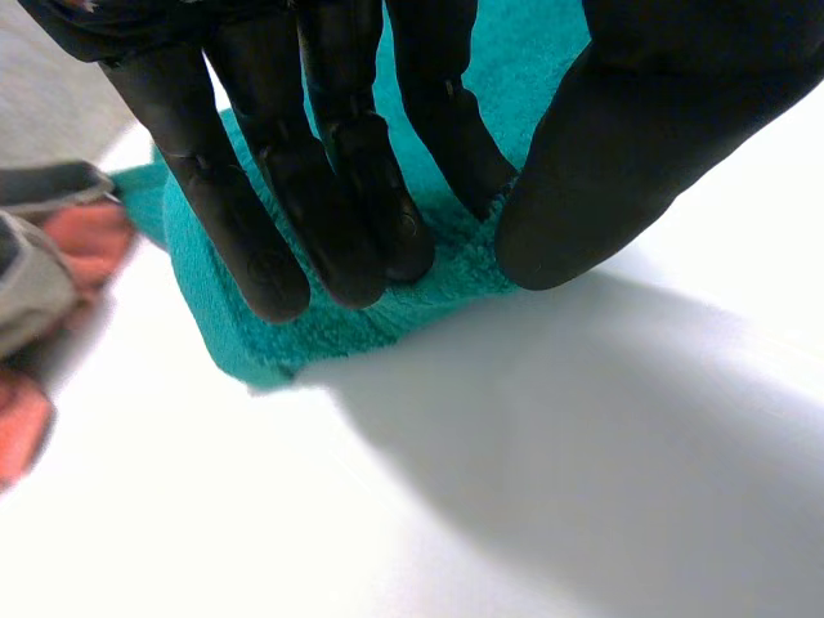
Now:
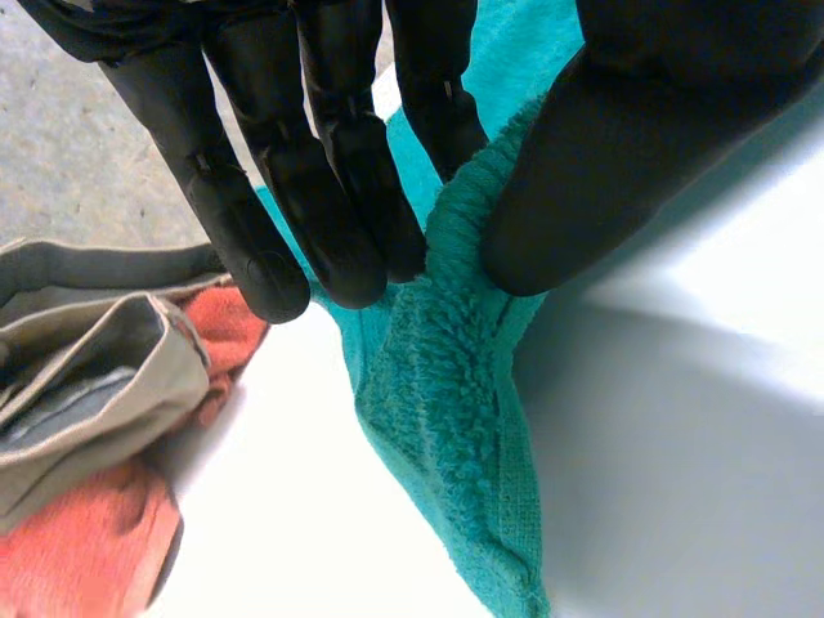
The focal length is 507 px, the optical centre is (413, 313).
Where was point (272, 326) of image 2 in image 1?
[136, 245]
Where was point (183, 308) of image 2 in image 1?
[41, 226]
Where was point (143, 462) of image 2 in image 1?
[11, 367]
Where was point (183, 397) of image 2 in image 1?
[49, 306]
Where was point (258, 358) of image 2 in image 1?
[127, 276]
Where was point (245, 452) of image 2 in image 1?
[110, 352]
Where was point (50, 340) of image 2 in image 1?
out of view
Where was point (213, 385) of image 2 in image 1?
[79, 296]
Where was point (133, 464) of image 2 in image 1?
[3, 368]
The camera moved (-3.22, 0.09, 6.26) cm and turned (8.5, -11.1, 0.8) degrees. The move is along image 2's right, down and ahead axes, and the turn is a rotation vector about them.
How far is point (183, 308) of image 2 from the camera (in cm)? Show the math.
Match in image 1: (41, 226)
Lens distortion: small
Corrected for the turn = (41, 226) rotated by (-8.5, 11.1, -0.8) degrees = (178, 311)
Parallax in x = 178 - 183 = -5 px, too small to triangulate
Estimated depth: about 29.7 cm
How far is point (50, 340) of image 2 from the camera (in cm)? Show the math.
Match in image 1: out of view, so can't triangulate
Estimated depth: about 26.8 cm
